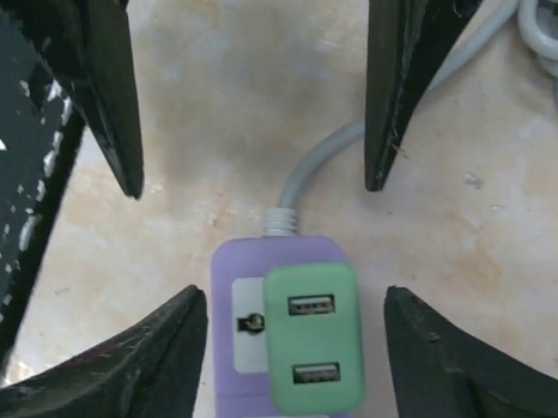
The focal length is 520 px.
the green plug located at <310, 290> width across: 1.0 inches
longest extent of the green plug located at <310, 290>: 1.5 inches
depth at the green plug located at <310, 290>: 5.4 inches
